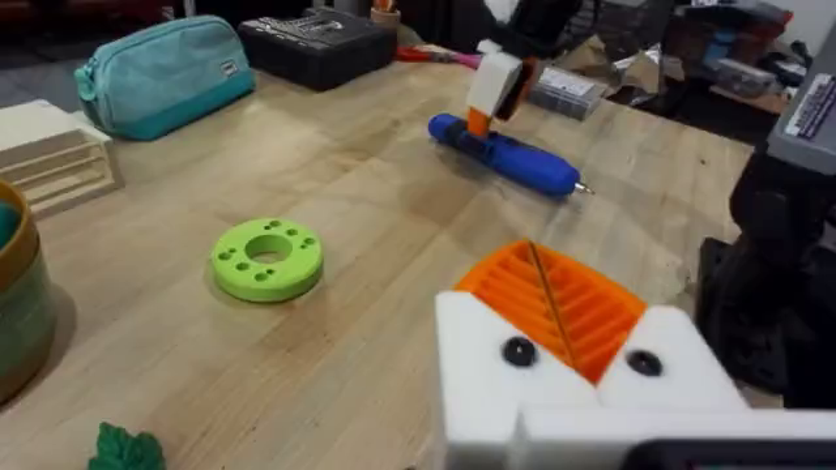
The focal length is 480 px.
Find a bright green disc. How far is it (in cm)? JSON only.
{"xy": [268, 250], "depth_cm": 41.1}
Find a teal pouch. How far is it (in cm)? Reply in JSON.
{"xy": [166, 73], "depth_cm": 54.2}
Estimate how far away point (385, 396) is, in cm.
32.1
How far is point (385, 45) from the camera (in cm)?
82.6
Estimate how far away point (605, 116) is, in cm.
81.2
